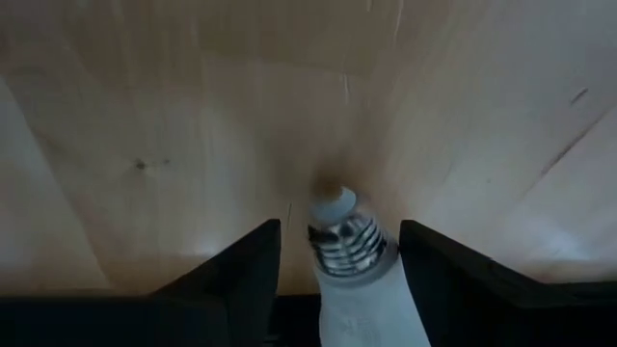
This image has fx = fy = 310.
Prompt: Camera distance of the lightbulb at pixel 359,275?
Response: 0.11 metres

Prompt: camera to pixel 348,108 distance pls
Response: 0.09 metres

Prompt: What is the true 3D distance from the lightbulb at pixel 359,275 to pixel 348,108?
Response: 0.06 metres

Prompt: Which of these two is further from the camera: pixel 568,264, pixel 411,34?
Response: Pixel 568,264

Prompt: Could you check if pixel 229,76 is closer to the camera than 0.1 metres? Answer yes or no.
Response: Yes

